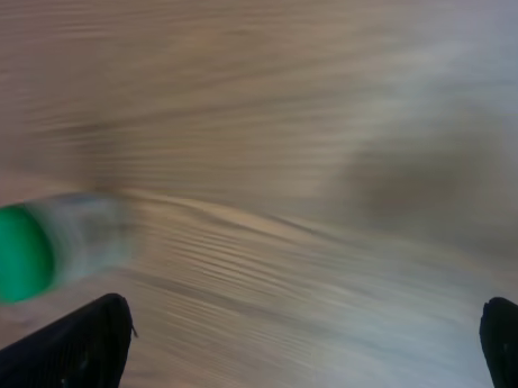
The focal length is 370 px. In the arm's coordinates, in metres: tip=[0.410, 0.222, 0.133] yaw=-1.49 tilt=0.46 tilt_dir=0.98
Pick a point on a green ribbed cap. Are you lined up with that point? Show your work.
Green ribbed cap: at (10, 254)
Spot straight below the gripper: (391, 210)
Gap right in the picture ~ -0.232 m
Gap up in the picture ~ -0.033 m
Picture right, in the arm's axes = (cos(yaw), sin(yaw)) = (cos(-1.49), sin(-1.49)) = (0.081, -0.997)
Picture up, in the arm's axes = (-sin(yaw), cos(yaw)) = (0.997, 0.081)
Move = gap right * picture right + gap up * picture up = -0.232 * (0.081, -0.997) + (-0.033) * (0.997, 0.081) = (-0.052, 0.229) m
New position = tip + move = (0.410, 0.222) + (-0.052, 0.229) = (0.358, 0.451) m
Length of the move = sqrt((-0.052)**2 + 0.229**2) = 0.235 m
Lined up (within 0.02 m)? 0.235 >= 0.02, so no
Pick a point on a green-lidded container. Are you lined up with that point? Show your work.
Green-lidded container: at (45, 241)
Spot straight below the gripper: (391, 210)
Gap right in the picture ~ -0.214 m
Gap up in the picture ~ -0.025 m
Picture right, in the arm's axes = (cos(yaw), sin(yaw)) = (cos(-1.49), sin(-1.49)) = (0.081, -0.997)
Picture up, in the arm's axes = (-sin(yaw), cos(yaw)) = (0.997, 0.081)
Move = gap right * picture right + gap up * picture up = -0.214 * (0.081, -0.997) + (-0.025) * (0.997, 0.081) = (-0.042, 0.211) m
New position = tip + move = (0.410, 0.222) + (-0.042, 0.211) = (0.368, 0.433) m
Length of the move = sqrt((-0.042)**2 + 0.211**2) = 0.215 m
Lined up (within 0.02 m)? 0.215 >= 0.02, so no
